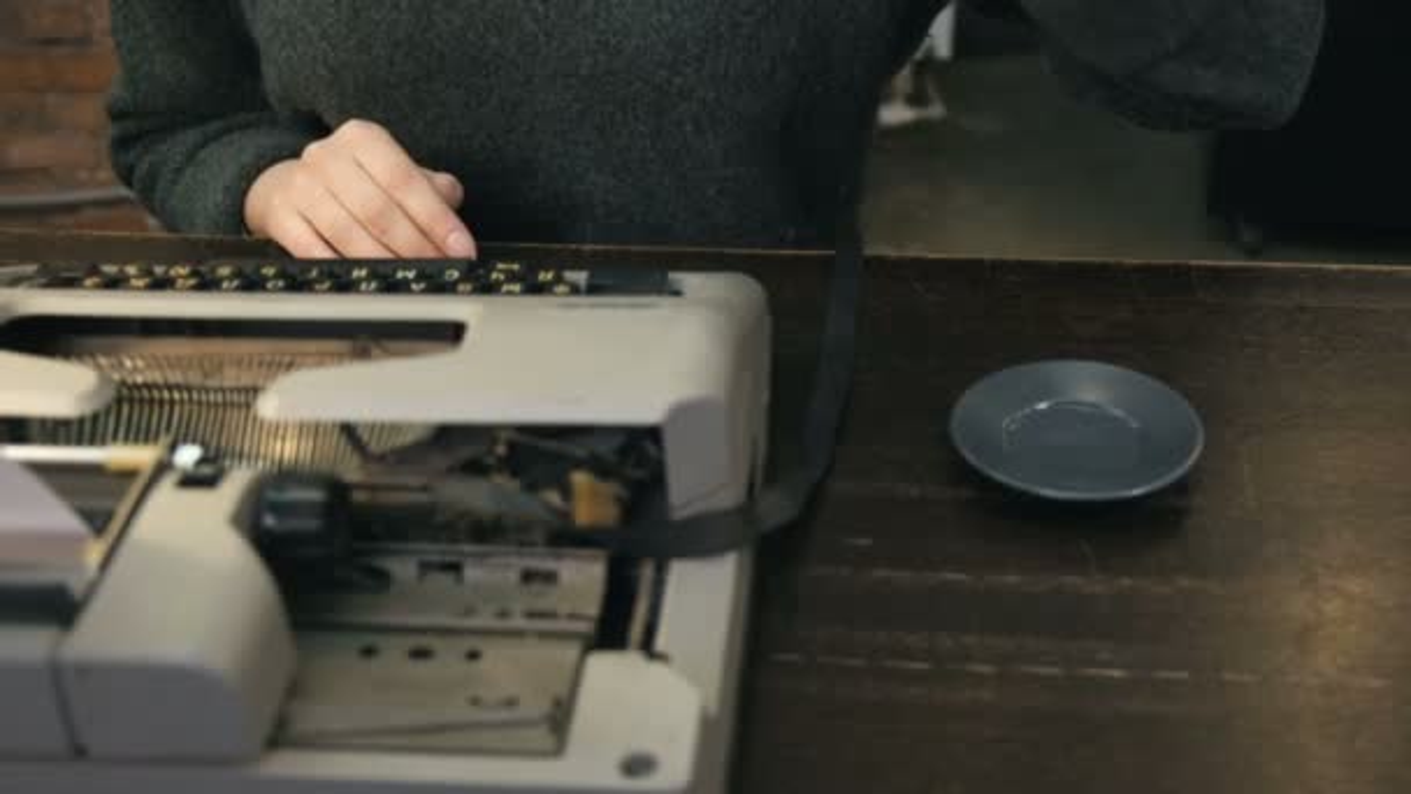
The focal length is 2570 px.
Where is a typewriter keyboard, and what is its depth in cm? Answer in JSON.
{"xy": [353, 279], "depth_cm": 112.4}
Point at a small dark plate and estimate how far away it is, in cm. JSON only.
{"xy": [1077, 430], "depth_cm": 114.5}
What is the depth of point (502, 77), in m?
1.322
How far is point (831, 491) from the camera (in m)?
1.131
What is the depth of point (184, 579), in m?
0.922
